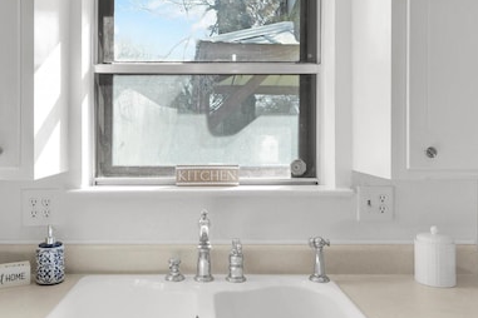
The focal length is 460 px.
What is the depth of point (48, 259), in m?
1.462
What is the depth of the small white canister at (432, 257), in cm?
143.4
